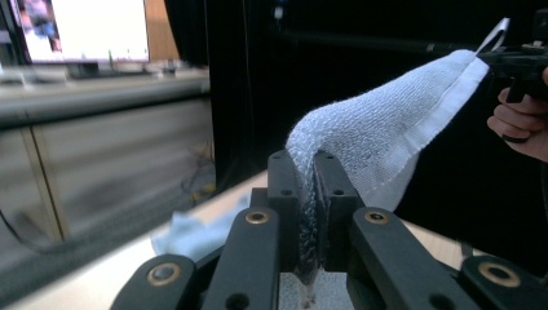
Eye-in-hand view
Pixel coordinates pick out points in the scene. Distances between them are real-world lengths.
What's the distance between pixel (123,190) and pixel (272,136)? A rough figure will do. Approximately 0.9m
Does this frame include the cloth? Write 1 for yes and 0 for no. 1
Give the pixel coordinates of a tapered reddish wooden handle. This image doesn't seem to have a tapered reddish wooden handle in it.
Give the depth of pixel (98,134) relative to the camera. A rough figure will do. Approximately 1.4m
